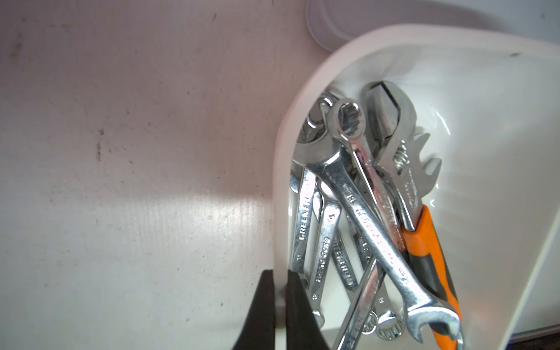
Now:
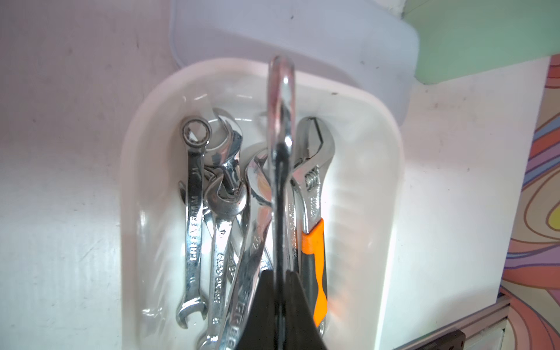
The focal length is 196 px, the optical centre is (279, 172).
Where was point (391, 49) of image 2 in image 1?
out of view
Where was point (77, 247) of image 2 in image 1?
[219, 211]
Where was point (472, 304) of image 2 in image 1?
out of view
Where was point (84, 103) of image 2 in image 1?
[225, 73]
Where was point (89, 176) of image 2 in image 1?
[229, 147]
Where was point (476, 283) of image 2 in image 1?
out of view
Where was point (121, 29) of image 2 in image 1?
out of view
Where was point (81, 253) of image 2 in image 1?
[222, 216]
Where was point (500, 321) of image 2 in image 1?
out of view
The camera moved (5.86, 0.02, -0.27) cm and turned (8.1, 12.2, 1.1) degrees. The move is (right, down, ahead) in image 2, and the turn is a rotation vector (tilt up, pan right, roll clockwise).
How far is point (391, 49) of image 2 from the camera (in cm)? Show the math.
In image 1: out of view, so can't triangulate
Depth ≈ 16.8 cm
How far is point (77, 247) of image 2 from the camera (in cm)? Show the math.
In image 1: (219, 211)
Lens distortion: small
Corrected for the turn = (219, 211) rotated by (-8.1, -12.2, -1.1) degrees = (167, 248)
Parallax in x = 167 - 77 = 90 px
Pixels from centre = 167 - 279 = -112 px
Depth = (focal length · move right - pixels from centre · move ahead) / parallax = (196 · 5.86 - (-112) · (-0.27)) / 90 = (1148.56 - 30.24) / 90 = 1118.32 / 90 = 12.4 cm
